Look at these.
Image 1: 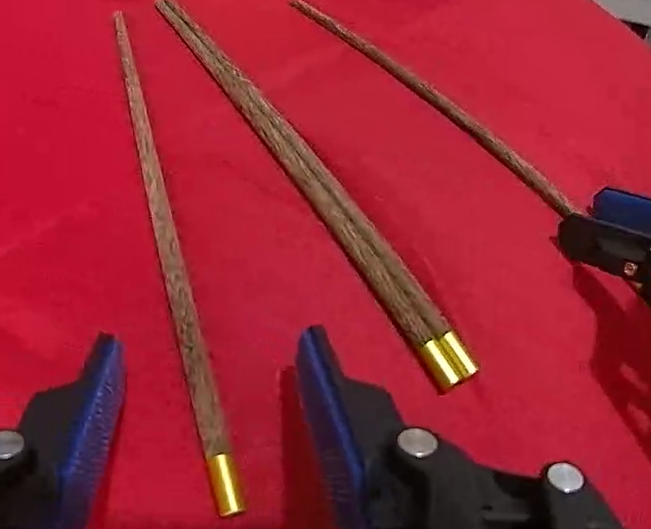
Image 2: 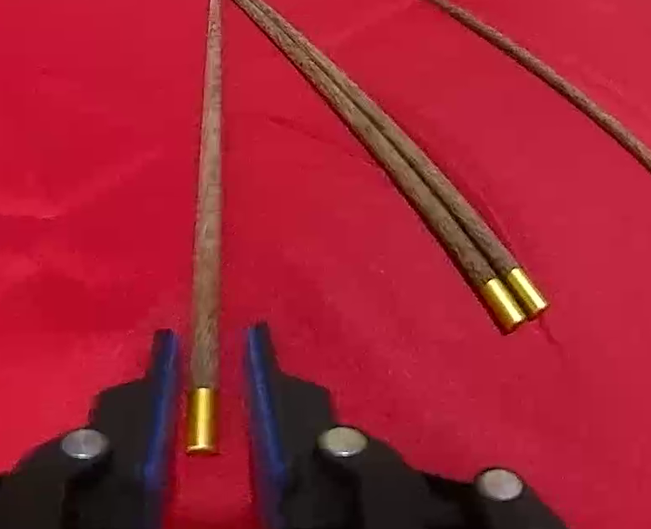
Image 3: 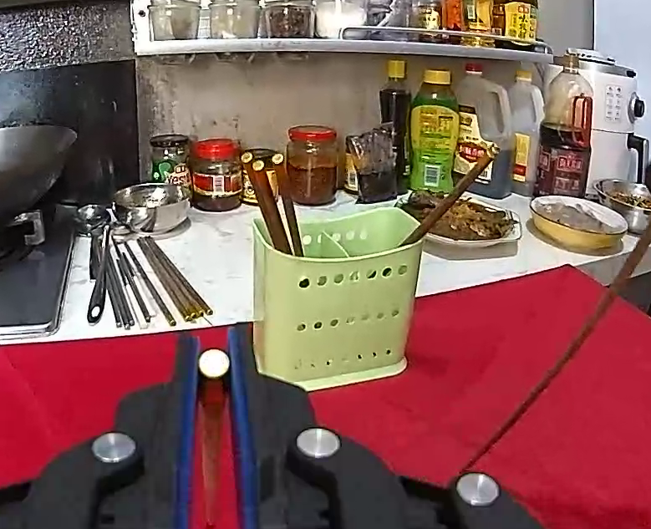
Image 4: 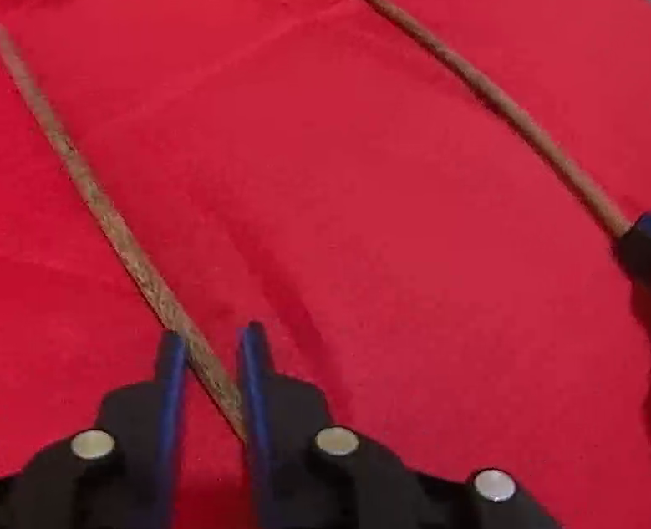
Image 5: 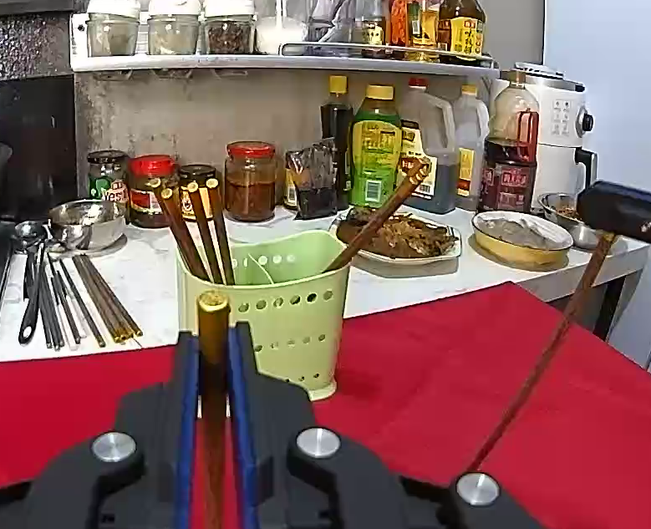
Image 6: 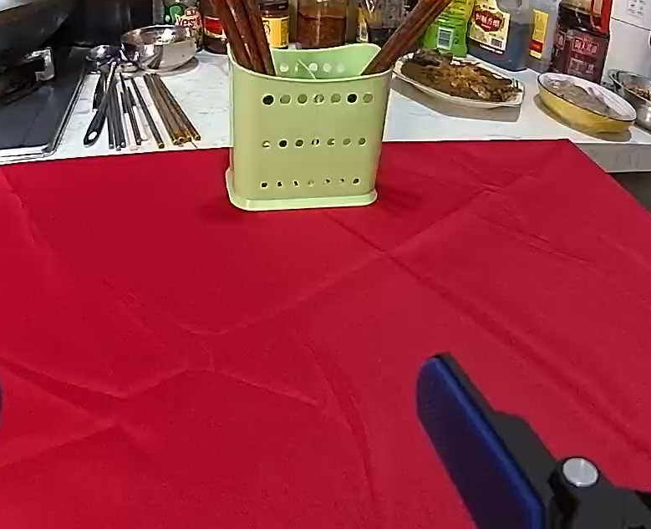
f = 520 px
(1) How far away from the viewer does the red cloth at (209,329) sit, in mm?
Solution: 347 millimetres
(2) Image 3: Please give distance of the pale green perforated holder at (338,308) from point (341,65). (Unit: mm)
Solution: 632 millimetres
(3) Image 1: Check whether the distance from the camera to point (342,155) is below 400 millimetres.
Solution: yes
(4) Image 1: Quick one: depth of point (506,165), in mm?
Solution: 232 millimetres
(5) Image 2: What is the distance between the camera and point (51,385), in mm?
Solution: 119 millimetres
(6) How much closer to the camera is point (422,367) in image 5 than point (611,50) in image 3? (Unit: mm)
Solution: 525 millimetres
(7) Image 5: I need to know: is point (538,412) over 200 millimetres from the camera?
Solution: yes
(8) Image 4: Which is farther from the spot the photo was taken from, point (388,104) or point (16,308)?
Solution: point (388,104)
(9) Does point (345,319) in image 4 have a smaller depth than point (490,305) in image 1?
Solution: yes
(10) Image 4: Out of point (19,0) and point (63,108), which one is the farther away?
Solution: point (19,0)
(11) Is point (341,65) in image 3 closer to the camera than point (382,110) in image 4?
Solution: no
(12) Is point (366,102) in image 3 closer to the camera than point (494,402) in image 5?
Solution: no
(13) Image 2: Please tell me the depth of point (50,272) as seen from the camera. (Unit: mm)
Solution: 139 millimetres
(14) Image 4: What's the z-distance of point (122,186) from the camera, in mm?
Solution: 157 millimetres
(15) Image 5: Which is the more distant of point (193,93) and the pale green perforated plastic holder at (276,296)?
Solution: point (193,93)
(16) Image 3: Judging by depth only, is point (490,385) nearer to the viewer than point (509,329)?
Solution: yes
